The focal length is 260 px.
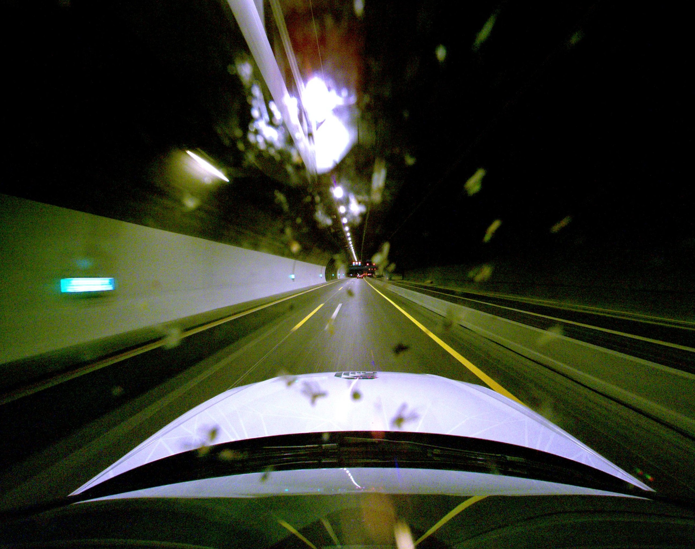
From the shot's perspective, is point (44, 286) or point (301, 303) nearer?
point (44, 286)

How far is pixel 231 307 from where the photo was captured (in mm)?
11985

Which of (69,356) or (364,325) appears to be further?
(364,325)

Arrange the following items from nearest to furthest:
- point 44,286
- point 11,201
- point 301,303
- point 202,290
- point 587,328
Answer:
point 11,201, point 44,286, point 587,328, point 202,290, point 301,303

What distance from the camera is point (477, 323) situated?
6463 mm

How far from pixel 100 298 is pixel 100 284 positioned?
353 millimetres

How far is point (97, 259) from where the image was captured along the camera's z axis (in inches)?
256

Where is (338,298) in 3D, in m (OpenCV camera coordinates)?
(-0.86, 1.61, 16.59)

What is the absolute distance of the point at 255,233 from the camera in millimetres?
15050

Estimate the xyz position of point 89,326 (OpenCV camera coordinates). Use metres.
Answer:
(-6.18, 1.24, 6.12)

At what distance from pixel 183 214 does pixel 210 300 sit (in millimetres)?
3922

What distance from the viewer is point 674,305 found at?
8.33 metres

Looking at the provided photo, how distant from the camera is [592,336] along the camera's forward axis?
5949 mm

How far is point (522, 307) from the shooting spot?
1079 centimetres

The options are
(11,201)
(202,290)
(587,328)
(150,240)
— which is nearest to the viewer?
(11,201)

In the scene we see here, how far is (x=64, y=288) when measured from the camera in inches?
227

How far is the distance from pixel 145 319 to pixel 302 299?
9.08 m

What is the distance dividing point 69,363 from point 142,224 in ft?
14.5

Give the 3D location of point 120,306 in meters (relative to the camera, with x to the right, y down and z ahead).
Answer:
(-6.27, 0.90, 7.04)

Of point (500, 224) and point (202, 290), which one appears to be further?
point (500, 224)

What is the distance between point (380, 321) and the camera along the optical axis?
8.35 m

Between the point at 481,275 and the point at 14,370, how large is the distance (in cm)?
2378

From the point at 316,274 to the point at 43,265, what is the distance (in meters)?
35.8
